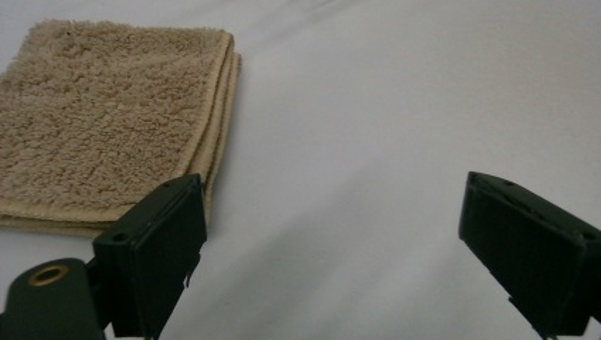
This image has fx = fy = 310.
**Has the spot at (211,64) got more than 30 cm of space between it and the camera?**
No.

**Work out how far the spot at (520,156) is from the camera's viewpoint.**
It's about 17.1 cm away.

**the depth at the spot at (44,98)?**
16.9 cm.

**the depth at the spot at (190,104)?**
The camera is 16.2 cm from the spot at (190,104).

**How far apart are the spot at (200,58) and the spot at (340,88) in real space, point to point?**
About 8.6 cm, straight-line.

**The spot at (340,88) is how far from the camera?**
Somewhere near 19.5 cm.

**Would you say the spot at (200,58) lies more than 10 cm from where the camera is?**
Yes.

